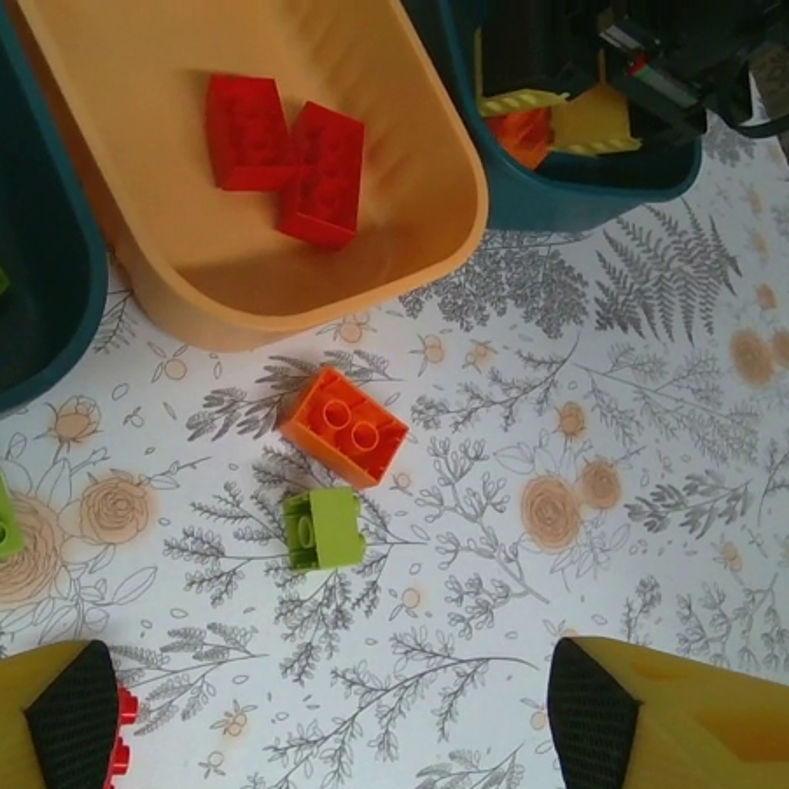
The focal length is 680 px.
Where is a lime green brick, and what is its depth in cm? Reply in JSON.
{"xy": [321, 525], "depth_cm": 27.0}
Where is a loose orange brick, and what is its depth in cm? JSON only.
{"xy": [347, 425], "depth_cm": 30.0}
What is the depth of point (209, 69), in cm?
33.2
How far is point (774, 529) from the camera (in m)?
0.426
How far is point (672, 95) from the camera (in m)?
0.284
